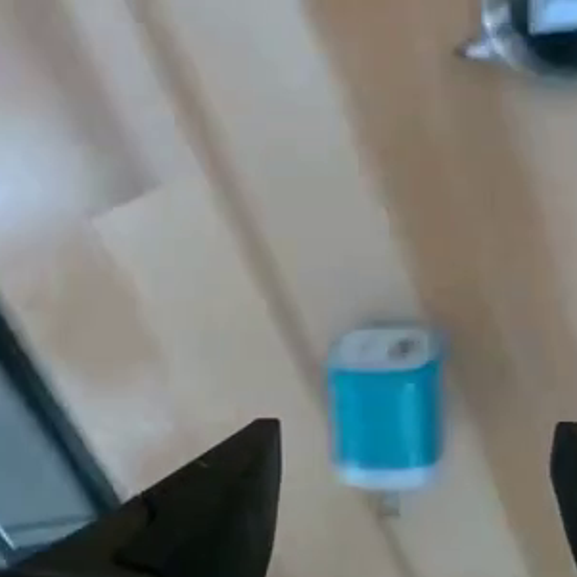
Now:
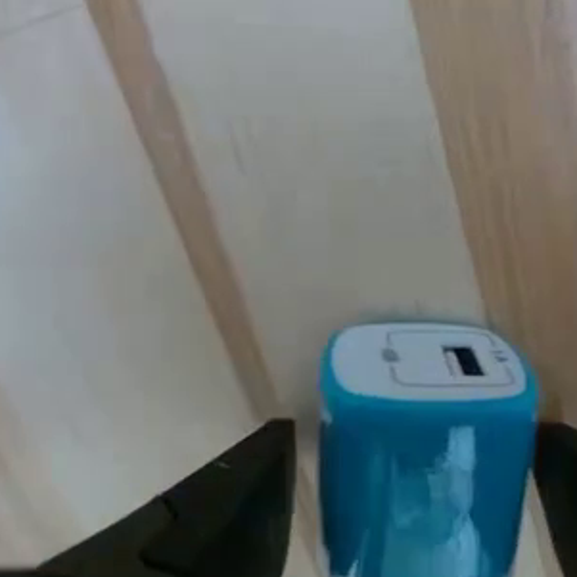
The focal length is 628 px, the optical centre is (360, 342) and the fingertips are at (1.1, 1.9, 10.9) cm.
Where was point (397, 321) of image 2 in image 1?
[375, 324]
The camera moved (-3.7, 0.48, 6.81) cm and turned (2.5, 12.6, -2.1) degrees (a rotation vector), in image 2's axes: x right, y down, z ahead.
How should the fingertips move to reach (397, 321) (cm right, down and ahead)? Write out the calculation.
Same point in image 1: (375, 324)
Lens distortion: small
Without the rotation = (375, 324) rotated by (-2.5, -12.6, 2.1) degrees = (235, 349)
Parallax in x = 235 − 397 = -162 px
Pixels from centre = 235 − 360 = -125 px
Depth = (focal length × move right − pixels from centre × move ahead) / parallax = (628 × (-3.7) − (-125) × 6.81) / (-162) = (-2323.6 − (-851.25)) / (-162) = -1472.35 / (-162) = 9.1 cm
Right of the camera = (x − centre x) × depth / focal length = (397 − 360) × 9.1 / 628 = 0.5 cm
Down from the camera = (y − centre y) × depth / focal length = (321 − 342) × 9.1 / 628 = -0.3 cm
Offset = (right, down, depth) − fingertips = (0.5, -0.3, 9.1) − (1.1, 1.9, 10.9) = (-0.6, -2.2, -1.8) cm
Between the fingers? no
